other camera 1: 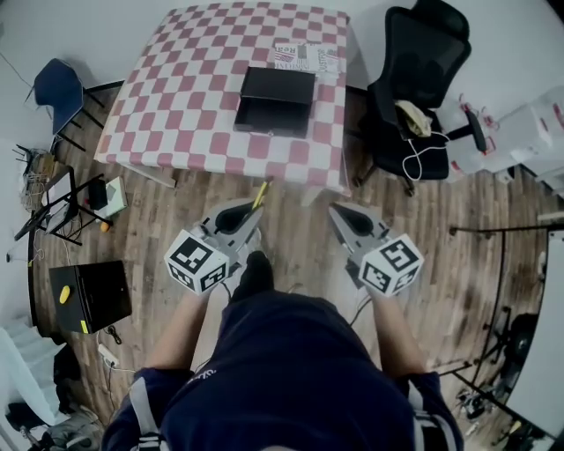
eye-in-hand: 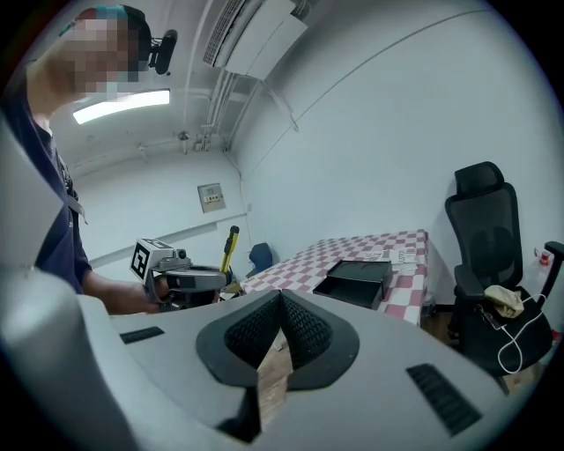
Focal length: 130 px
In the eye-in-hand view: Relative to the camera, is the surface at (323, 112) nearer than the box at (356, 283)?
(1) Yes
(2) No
(2) No
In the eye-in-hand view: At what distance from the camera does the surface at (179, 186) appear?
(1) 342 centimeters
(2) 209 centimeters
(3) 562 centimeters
(2) 209 centimeters
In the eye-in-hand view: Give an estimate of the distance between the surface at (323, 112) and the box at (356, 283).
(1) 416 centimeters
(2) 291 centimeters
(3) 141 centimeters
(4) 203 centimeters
(3) 141 centimeters
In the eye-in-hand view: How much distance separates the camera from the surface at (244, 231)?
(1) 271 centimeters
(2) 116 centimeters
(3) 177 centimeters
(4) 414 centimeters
(1) 271 centimeters
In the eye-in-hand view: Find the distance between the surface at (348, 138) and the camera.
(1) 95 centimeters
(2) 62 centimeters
(1) 95 centimeters
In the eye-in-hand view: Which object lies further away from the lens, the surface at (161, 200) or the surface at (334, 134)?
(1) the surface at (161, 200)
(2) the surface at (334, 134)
(1) the surface at (161, 200)
